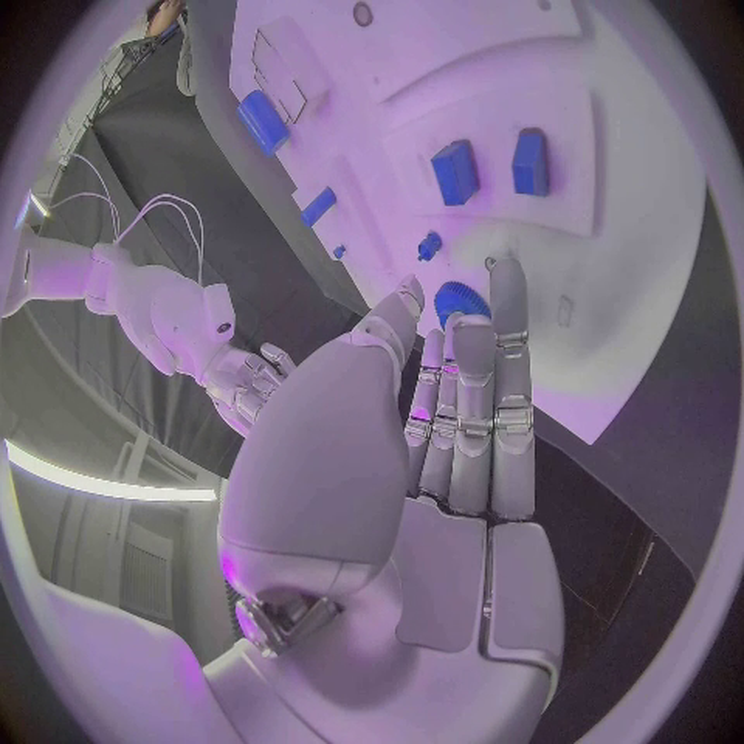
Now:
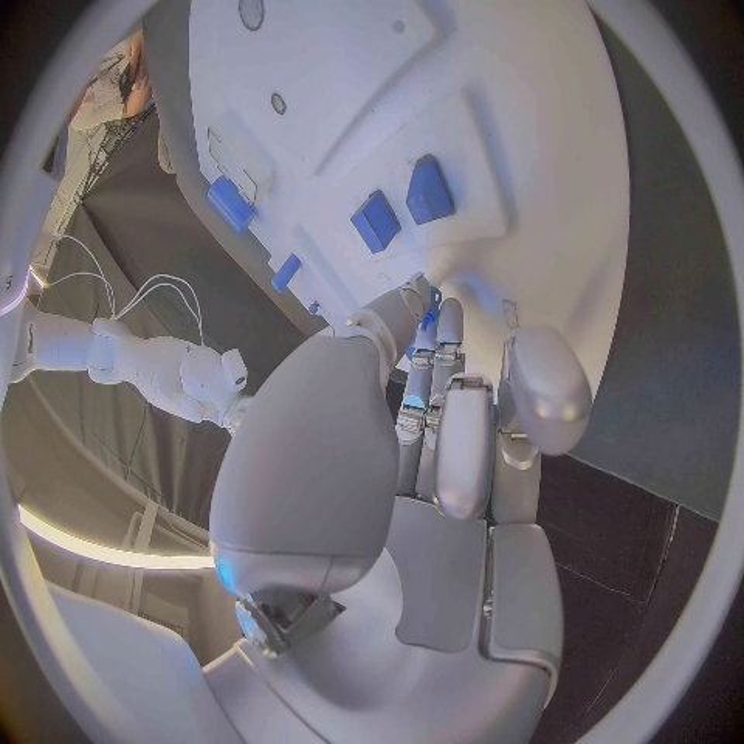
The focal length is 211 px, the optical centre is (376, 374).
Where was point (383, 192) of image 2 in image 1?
[471, 145]
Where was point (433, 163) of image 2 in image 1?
[541, 139]
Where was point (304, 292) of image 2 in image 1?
[331, 233]
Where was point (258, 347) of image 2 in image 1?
[259, 289]
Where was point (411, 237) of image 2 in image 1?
[488, 202]
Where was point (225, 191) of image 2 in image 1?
[259, 106]
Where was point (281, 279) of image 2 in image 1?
[308, 216]
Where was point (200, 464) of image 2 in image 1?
[194, 398]
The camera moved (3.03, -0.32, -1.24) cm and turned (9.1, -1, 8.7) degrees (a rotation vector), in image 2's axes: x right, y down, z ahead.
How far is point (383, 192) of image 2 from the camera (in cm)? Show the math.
Same point in image 1: (471, 145)
Lens distortion: too large to triangulate
Depth ≈ 10.0 cm
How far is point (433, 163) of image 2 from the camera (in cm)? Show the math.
Same point in image 1: (541, 139)
Lens distortion: too large to triangulate
Depth ≈ 7.0 cm
